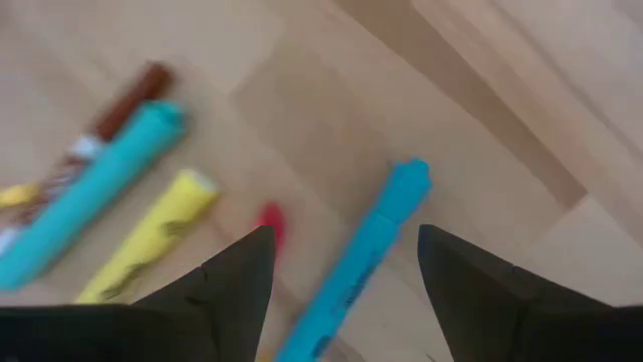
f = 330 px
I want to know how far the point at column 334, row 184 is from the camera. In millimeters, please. 161 mm from the camera.
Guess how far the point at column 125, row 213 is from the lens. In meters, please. Somewhere near 0.167 m.
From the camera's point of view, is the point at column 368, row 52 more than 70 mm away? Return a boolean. true
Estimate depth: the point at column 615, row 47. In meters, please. 0.150 m, roughly.
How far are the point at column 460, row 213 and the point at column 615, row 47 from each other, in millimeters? Roughly 103 mm in a straight line.
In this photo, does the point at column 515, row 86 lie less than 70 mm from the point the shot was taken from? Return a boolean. false
